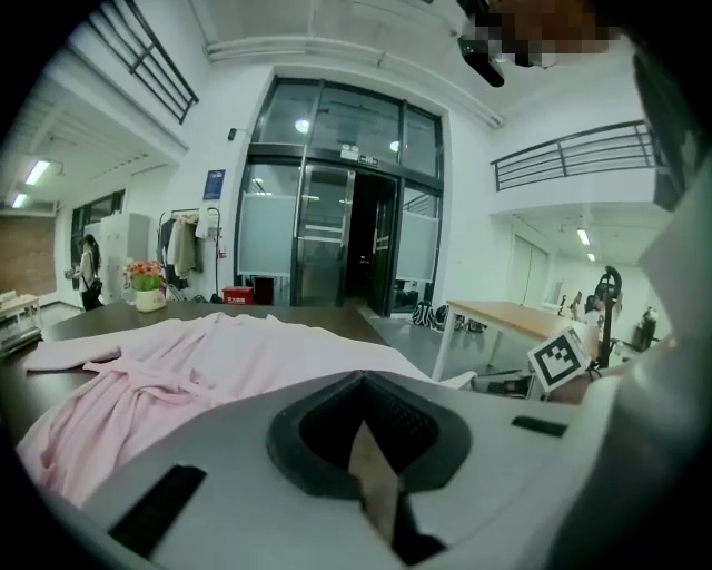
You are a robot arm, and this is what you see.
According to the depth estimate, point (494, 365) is 154cm from the camera.
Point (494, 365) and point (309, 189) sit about 346cm from each other.
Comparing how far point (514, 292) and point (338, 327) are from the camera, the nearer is point (338, 327).
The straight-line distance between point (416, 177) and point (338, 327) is 317cm.
